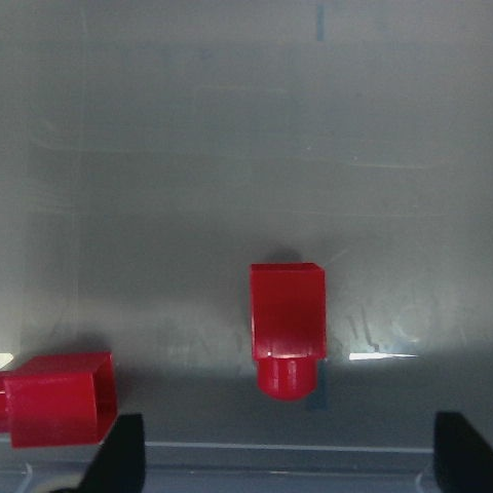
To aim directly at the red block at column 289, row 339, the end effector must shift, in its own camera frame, up.
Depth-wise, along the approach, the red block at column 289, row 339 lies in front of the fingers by 0.035 m.
